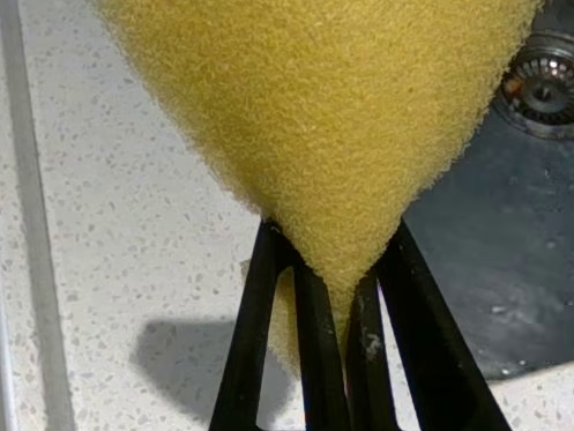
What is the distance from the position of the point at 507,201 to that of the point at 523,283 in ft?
0.246

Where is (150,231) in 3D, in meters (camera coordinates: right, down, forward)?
(-0.067, 0.008, 0.366)

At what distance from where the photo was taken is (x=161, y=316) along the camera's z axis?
1.136 feet

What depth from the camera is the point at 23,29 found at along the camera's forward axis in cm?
42.6

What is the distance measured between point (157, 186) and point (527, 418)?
0.205 metres

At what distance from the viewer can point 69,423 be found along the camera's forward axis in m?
0.313

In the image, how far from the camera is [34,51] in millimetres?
418

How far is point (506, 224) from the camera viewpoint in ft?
2.012

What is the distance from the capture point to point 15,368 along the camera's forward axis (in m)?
0.292

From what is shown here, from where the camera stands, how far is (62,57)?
41.6cm

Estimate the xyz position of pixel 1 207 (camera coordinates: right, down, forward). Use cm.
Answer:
(-12.5, -0.3, 32.5)

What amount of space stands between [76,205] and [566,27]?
537mm

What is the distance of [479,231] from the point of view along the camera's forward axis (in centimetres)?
61.0

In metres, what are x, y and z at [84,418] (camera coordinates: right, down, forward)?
(-0.089, 0.089, 0.324)

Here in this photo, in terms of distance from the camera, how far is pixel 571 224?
2.009 feet
